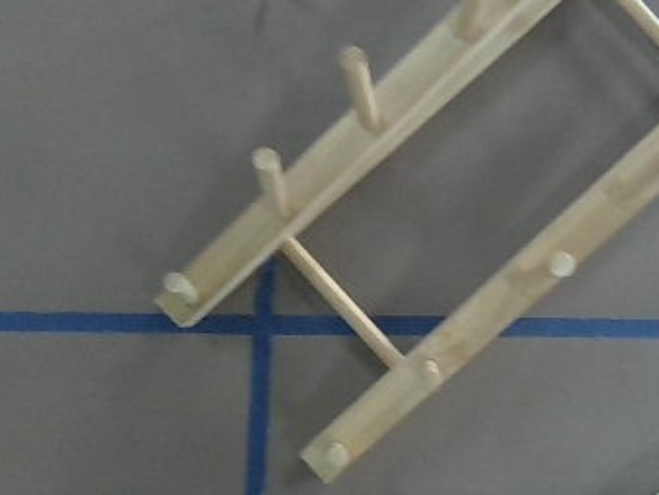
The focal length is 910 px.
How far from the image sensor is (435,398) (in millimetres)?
437

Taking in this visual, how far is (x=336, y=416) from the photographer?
435 mm

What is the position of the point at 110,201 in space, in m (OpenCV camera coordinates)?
(-0.105, -0.021, 0.454)

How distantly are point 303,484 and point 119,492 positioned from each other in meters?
0.085

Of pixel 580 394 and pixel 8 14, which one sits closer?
pixel 580 394

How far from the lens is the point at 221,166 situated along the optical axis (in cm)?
45.8

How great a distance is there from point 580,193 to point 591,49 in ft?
0.251

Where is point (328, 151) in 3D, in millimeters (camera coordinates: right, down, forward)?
(0, -44, 420)

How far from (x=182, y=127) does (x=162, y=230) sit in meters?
0.052

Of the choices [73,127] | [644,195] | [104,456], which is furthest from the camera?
[73,127]

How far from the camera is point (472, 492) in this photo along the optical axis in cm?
42.9

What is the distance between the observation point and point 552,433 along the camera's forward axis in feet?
1.425

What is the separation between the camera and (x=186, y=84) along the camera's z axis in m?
0.465

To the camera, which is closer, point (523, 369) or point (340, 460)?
point (340, 460)

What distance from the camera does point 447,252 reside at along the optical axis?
450mm

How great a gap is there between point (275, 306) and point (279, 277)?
14mm

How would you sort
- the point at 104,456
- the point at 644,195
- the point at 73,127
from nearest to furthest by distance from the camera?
the point at 644,195 → the point at 104,456 → the point at 73,127

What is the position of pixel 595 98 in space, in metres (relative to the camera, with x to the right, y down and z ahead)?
(0.137, -0.077, 0.464)

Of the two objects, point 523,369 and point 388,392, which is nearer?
point 388,392

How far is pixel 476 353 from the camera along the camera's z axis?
0.441m

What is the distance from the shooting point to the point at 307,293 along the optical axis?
0.446 meters

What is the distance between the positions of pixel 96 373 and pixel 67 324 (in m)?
0.027

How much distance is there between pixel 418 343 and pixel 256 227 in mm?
97
